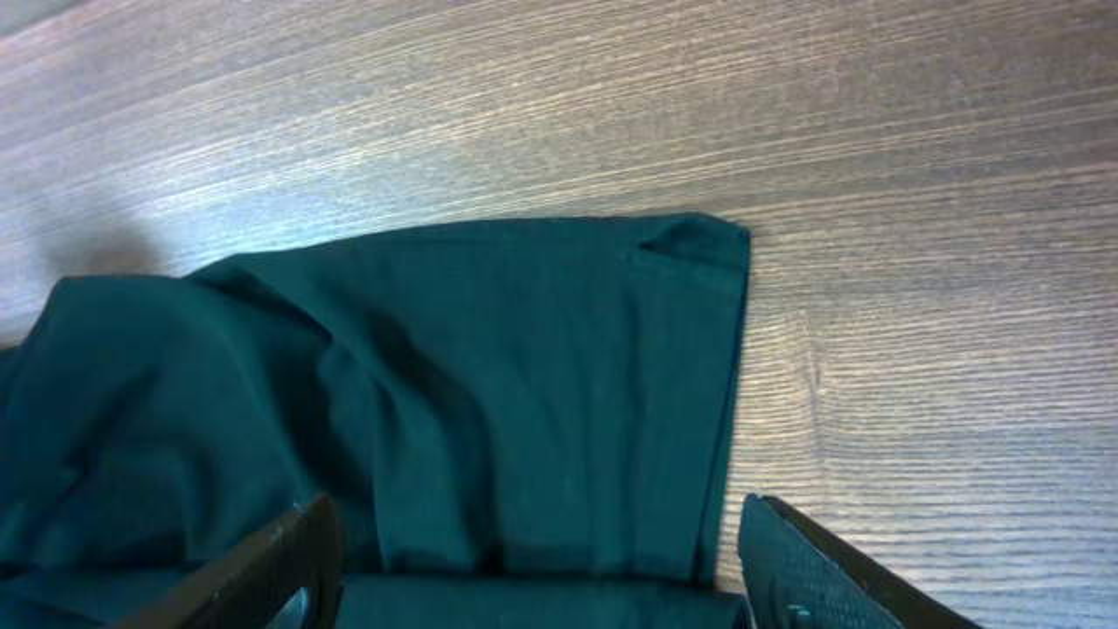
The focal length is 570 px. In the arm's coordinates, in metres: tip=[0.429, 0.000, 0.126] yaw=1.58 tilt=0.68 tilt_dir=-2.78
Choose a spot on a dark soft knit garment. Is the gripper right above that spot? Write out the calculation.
Dark soft knit garment: at (467, 374)
Where the gripper would land: (647, 469)
Gap right in the picture ≈ -0.080 m
Gap up in the picture ≈ 0.039 m
Picture right, in the arm's axes = (cos(yaw), sin(yaw)) = (cos(1.58), sin(1.58)) = (-0.009, 1.000)
Picture up, in the arm's axes = (-sin(yaw), cos(yaw)) = (-1.000, -0.009)
Move = gap right · picture right + gap up · picture up = -0.080 · (-0.009, 1.000) + 0.039 · (-1.000, -0.009) = (-0.038, -0.080) m
New position = tip + move = (0.429, 0.000) + (-0.038, -0.080) = (0.391, -0.080) m
Length of the move = √((-0.038)² + (-0.080)²) = 0.089 m
Lined up (within 0.02 m)? 0.089 ≥ 0.02, so no
